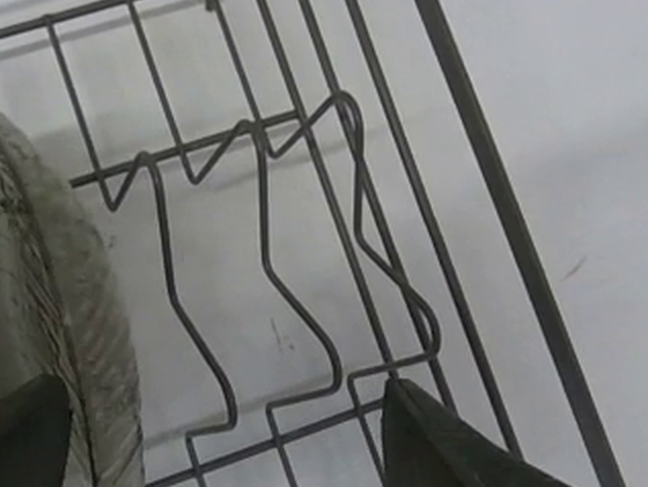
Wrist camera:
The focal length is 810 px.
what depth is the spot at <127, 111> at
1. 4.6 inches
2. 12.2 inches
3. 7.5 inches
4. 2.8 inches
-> 2
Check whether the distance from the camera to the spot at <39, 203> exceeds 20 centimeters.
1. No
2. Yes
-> 1
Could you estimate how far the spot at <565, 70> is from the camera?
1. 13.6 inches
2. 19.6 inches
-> 1
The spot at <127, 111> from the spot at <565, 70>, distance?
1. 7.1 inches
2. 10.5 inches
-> 1
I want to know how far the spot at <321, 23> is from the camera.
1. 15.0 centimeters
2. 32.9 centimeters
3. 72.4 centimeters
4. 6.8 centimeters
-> 2
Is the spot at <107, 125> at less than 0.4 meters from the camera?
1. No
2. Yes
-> 2
